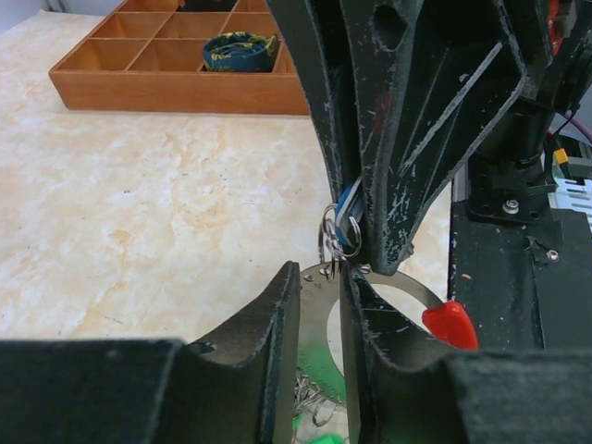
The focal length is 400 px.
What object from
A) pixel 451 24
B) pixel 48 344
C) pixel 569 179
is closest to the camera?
pixel 48 344

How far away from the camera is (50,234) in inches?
14.32

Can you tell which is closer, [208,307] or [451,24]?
[451,24]

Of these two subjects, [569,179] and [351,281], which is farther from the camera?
[569,179]

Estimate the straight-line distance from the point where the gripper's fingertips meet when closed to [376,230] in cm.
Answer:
3.5

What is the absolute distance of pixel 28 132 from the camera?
471 millimetres

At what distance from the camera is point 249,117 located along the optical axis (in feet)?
1.540

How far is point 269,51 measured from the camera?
1.433 ft

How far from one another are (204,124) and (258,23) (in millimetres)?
191

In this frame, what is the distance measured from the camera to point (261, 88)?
444mm

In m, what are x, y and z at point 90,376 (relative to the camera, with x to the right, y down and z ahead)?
(-0.017, 0.013, 0.033)

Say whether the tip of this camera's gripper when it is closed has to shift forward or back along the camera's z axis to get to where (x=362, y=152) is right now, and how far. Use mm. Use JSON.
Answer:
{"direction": "back", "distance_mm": 39}

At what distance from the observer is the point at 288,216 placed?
361 mm

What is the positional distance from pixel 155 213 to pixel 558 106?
0.357 metres

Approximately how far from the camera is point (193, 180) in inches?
15.74

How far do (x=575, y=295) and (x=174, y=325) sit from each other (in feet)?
0.974

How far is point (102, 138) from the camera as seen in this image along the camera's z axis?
45.6cm

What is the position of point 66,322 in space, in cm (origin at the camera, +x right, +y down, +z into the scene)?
(-16.9, 7.4, 30.4)

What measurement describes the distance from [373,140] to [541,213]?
298mm

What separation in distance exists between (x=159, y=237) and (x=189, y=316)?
87mm

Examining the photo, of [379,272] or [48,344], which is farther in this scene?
[379,272]

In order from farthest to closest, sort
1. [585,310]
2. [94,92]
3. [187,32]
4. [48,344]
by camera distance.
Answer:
[187,32] > [94,92] > [585,310] > [48,344]

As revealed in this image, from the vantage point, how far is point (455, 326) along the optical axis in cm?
15.5

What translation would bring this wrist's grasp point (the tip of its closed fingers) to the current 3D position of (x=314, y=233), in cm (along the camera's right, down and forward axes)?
(0.7, -0.9, 19.8)

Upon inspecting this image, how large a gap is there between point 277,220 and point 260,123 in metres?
0.151

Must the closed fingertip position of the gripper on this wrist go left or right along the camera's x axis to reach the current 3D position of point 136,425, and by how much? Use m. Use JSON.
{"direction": "left", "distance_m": 0.023}

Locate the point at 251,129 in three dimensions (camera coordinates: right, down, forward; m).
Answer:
(-0.050, -0.104, 0.452)
